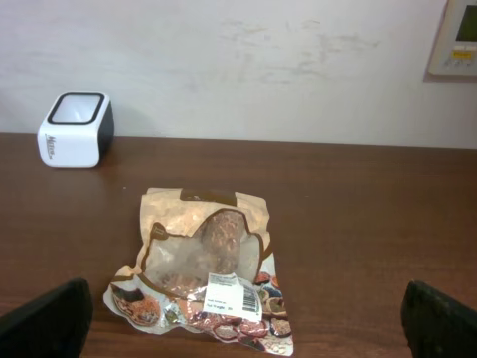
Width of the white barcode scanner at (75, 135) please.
approximately 4.6 in
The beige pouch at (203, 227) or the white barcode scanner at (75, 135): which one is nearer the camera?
the beige pouch
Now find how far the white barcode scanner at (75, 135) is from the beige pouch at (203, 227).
approximately 11.0 in
